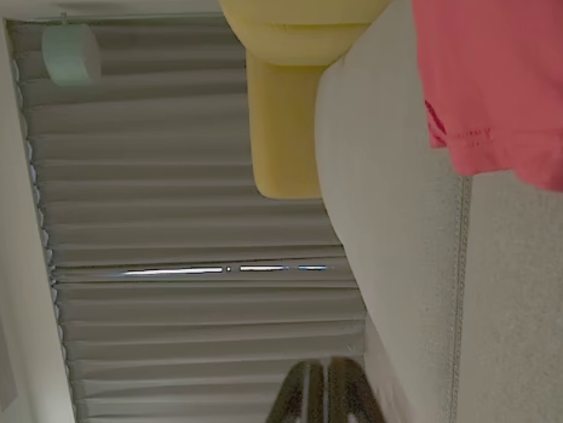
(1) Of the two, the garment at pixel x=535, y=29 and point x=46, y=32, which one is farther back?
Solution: point x=46, y=32
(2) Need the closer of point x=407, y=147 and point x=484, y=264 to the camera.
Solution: point x=484, y=264
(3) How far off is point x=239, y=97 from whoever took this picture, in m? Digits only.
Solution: 3.69
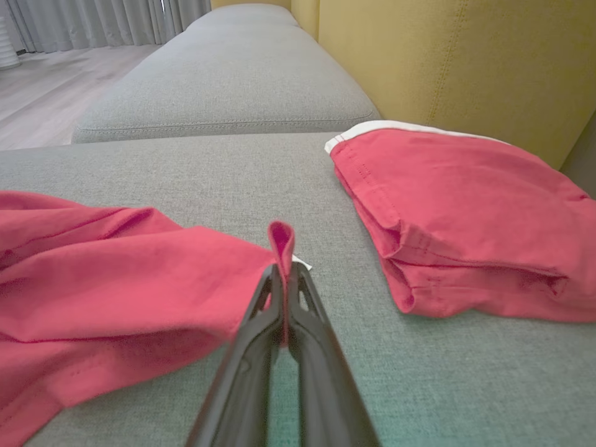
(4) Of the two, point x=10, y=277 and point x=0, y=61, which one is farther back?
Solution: point x=0, y=61
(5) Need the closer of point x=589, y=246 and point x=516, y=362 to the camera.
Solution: point x=516, y=362
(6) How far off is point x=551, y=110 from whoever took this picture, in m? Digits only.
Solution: 0.49
